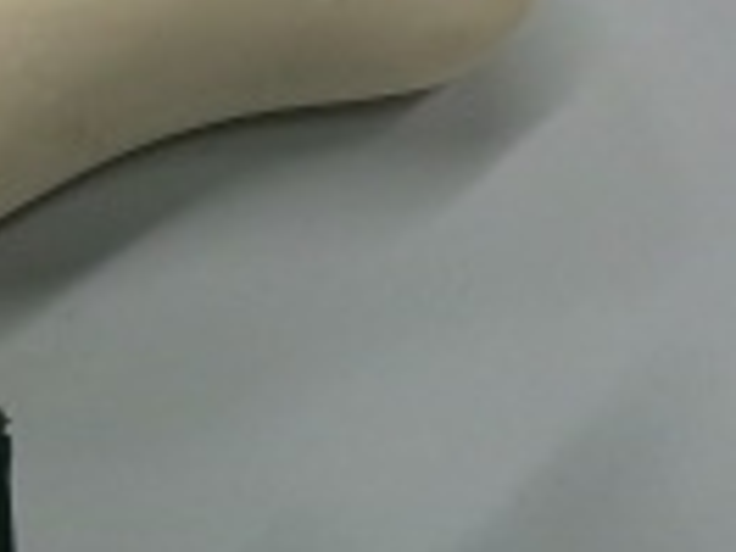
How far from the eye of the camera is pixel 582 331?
0.147 metres

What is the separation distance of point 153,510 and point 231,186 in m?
0.044

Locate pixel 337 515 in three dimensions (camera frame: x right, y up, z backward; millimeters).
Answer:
(-4, -27, -135)

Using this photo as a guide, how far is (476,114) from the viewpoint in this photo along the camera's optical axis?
161mm

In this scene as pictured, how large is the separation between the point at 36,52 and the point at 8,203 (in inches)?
0.70

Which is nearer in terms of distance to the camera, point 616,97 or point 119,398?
point 119,398

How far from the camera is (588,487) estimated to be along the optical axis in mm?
137

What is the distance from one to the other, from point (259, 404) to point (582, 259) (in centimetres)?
4.4

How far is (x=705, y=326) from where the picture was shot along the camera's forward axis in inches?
5.80

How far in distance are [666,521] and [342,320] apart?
0.044 m

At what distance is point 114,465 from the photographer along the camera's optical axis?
0.447 ft

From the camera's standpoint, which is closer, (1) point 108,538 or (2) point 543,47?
(1) point 108,538

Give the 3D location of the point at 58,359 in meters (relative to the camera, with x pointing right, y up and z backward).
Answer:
(-0.037, -0.010, -0.143)

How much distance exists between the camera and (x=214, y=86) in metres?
0.139

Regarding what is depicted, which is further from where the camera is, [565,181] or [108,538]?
[565,181]

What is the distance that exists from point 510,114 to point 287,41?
37 mm

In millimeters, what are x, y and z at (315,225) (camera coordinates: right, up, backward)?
(-7, 6, -153)

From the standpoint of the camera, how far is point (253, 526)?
13.3 cm

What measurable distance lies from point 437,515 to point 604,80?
0.065 meters

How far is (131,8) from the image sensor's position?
13.2 centimetres

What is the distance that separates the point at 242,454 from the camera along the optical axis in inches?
5.42
